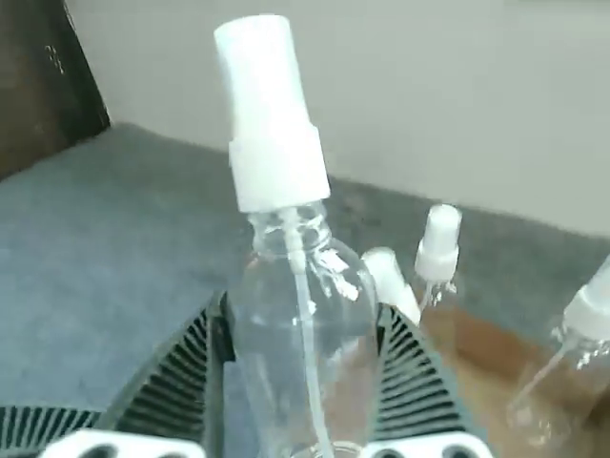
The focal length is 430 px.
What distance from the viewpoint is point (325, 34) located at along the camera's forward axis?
427mm

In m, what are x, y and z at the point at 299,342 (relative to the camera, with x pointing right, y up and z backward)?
(-0.004, -0.029, -0.112)

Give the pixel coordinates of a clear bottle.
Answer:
(300, 315)

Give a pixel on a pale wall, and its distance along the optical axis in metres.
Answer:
[457,86], 0.391 metres

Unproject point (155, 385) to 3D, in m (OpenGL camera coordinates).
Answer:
(-0.032, -0.032, -0.088)

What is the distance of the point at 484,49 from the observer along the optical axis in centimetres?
36.2

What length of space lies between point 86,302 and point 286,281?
0.35m

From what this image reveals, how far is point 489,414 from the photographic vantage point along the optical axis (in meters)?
0.28

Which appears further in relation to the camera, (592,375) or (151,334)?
(151,334)

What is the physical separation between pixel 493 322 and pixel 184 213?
338 mm

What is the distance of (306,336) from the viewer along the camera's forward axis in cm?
11.2

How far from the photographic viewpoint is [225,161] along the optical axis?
0.57 meters

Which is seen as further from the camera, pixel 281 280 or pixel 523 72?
pixel 523 72

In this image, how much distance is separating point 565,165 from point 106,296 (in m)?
0.43

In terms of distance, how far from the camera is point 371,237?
16.90 inches

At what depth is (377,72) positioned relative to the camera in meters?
0.42

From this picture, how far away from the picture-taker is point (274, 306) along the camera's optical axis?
111 millimetres

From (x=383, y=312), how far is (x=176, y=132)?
0.57 metres

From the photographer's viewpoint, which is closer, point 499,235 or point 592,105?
point 592,105
